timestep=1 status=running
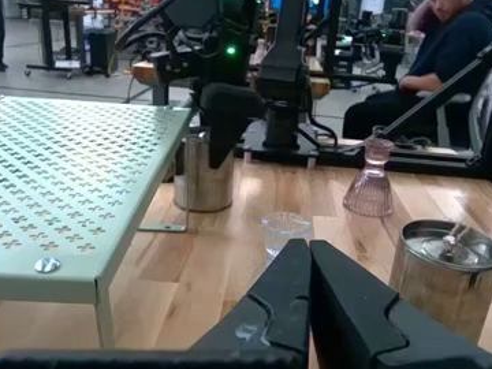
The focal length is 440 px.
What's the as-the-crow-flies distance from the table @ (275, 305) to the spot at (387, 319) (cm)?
1.8 cm.
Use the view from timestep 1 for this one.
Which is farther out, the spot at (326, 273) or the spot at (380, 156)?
The spot at (380, 156).
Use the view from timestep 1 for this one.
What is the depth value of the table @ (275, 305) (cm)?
7.1 cm.
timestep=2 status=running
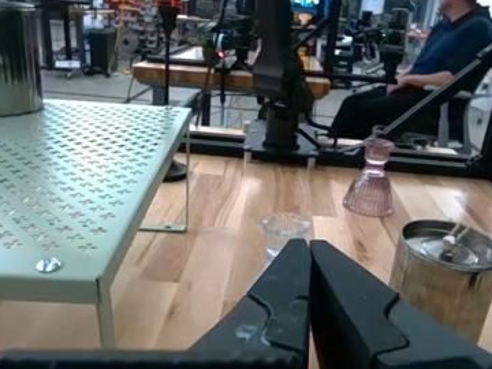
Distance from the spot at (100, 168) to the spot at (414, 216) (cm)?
51.4 cm.
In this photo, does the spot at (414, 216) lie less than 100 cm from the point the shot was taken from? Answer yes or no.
Yes.
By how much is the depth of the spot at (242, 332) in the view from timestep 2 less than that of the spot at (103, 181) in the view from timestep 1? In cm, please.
20.8 cm.
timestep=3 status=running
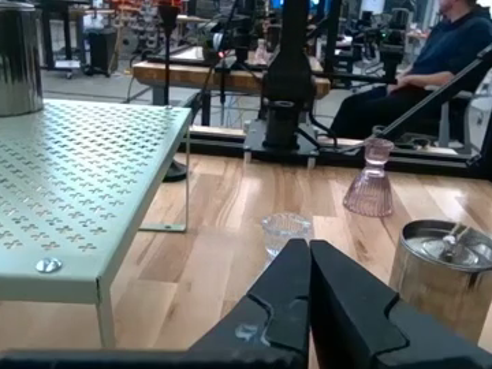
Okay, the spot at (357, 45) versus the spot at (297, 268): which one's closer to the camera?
The spot at (297, 268).
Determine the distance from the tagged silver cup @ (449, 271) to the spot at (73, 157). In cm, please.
26.8 cm.
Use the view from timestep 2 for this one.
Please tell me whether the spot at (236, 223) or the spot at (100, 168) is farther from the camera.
The spot at (236, 223).
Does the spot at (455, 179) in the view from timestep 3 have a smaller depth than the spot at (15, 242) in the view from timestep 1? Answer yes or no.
No.
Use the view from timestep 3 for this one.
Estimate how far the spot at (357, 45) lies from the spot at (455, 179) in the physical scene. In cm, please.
234.4 cm.
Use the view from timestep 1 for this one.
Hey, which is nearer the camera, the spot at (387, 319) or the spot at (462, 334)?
The spot at (387, 319).
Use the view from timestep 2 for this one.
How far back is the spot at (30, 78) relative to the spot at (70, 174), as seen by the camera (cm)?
12.9 cm.
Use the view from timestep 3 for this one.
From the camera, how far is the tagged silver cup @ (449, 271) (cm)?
29.6 cm.
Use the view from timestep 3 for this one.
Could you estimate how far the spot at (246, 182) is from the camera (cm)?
70.0 cm.
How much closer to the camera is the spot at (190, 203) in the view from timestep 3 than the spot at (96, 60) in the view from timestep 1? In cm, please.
351.1 cm.
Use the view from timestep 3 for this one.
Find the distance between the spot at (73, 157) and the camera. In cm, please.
30.5 cm.
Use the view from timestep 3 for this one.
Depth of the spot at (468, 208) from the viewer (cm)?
71.1 cm.
